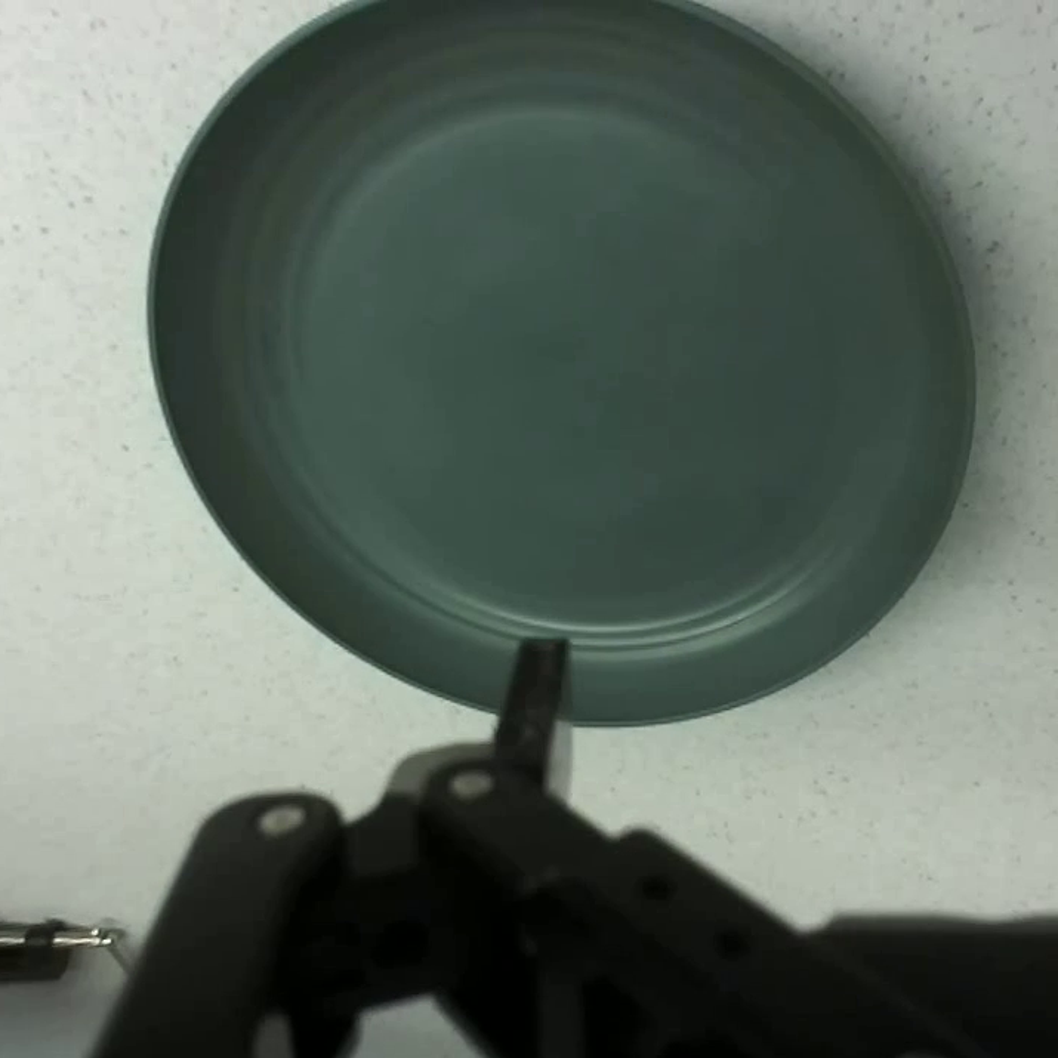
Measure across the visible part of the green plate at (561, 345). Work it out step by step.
True size ≈ 26.3 cm
Edge pixels: (156, 361), (969, 361)
Apparent size = 969 - 156 = 813 px
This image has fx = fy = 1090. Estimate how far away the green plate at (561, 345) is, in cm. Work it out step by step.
Depth = focal length × true size / apparent size = 1090 × 26.3 / 813 = 35.3 cm
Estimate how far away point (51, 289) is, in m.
0.37
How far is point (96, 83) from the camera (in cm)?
32.7
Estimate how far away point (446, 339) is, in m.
0.36
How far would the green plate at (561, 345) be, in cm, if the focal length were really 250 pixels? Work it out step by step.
Depth = focal length × true size / apparent size = 250 × 26.3 / 813 = 8.1 cm
